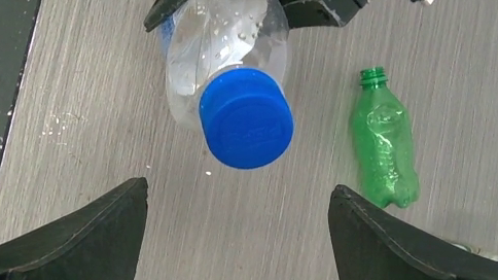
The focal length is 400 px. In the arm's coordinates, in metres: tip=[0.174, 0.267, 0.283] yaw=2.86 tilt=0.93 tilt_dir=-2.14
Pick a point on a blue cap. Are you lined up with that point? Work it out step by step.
Blue cap: pixel (247, 121)
Where the gripper would land, going straight down: (142, 160)
Error right in the image ~ -0.001 m
Error up in the image ~ 0.025 m
Image right, in the arm's axes = (cos(yaw), sin(yaw)) = (cos(2.86), sin(2.86)) = (-0.961, 0.278)
Image up, in the arm's axes = (-sin(yaw), cos(yaw)) = (-0.278, -0.961)
Move = error right * image right + error up * image up = -0.001 * (-0.961, 0.278) + 0.025 * (-0.278, -0.961) = (-0.006, -0.024) m
Goal = tip + move = (0.174, 0.267) + (-0.006, -0.024) = (0.168, 0.243) m
Distance to move = sqrt((-0.006)**2 + (-0.024)**2) = 0.025 m
Lined up (within 0.02 m)? 0.025 >= 0.02, so no
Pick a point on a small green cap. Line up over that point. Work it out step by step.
Small green cap: pixel (370, 75)
Where the gripper would land, going straight down: (142, 160)
Error right in the image ~ 0.238 m
Error up in the image ~ 0.094 m
Image right, in the arm's axes = (cos(yaw), sin(yaw)) = (cos(2.86), sin(2.86)) = (-0.961, 0.278)
Image up, in the arm's axes = (-sin(yaw), cos(yaw)) = (-0.278, -0.961)
Move = error right * image right + error up * image up = 0.238 * (-0.961, 0.278) + 0.094 * (-0.278, -0.961) = (-0.255, -0.024) m
Goal = tip + move = (0.174, 0.267) + (-0.255, -0.024) = (-0.081, 0.243) m
Distance to move = sqrt((-0.255)**2 + (-0.024)**2) = 0.256 m
Already lined up (within 0.02 m)? 0.256 >= 0.02, so no
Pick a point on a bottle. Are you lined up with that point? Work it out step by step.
Bottle: pixel (380, 124)
Where the gripper would land, going straight down: (142, 160)
Error right in the image ~ 0.245 m
Error up in the image ~ 0.041 m
Image right, in the arm's axes = (cos(yaw), sin(yaw)) = (cos(2.86), sin(2.86)) = (-0.961, 0.278)
Image up, in the arm's axes = (-sin(yaw), cos(yaw)) = (-0.278, -0.961)
Move = error right * image right + error up * image up = 0.245 * (-0.961, 0.278) + 0.041 * (-0.278, -0.961) = (-0.247, 0.029) m
Goal = tip + move = (0.174, 0.267) + (-0.247, 0.029) = (-0.073, 0.296) m
Distance to move = sqrt((-0.247)**2 + 0.029**2) = 0.249 m
Lined up (within 0.02 m)? 0.249 >= 0.02, so no
